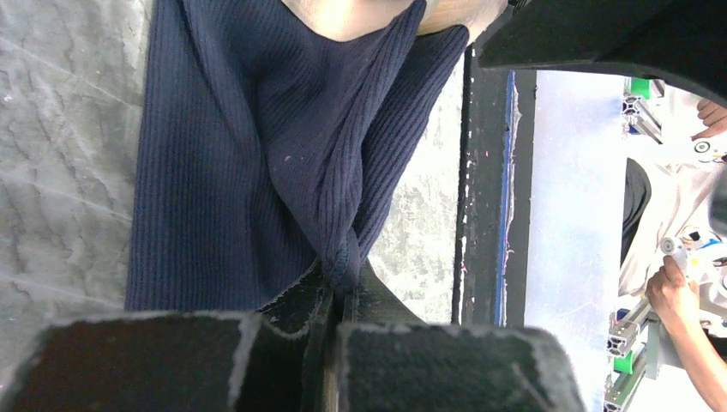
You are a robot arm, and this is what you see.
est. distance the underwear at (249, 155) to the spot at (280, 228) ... 3 cm
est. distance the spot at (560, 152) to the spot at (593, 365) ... 38 cm
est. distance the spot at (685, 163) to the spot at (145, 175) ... 120 cm
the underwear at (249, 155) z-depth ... 15 cm
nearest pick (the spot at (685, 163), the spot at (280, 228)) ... the spot at (280, 228)
